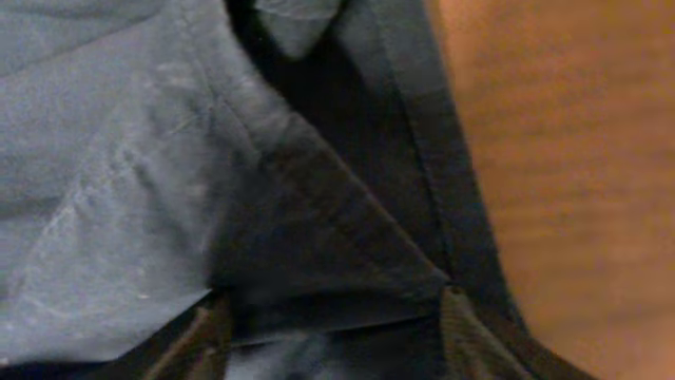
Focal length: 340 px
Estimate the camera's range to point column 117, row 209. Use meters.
0.113
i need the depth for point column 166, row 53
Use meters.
0.107
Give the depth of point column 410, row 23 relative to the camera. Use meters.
0.094
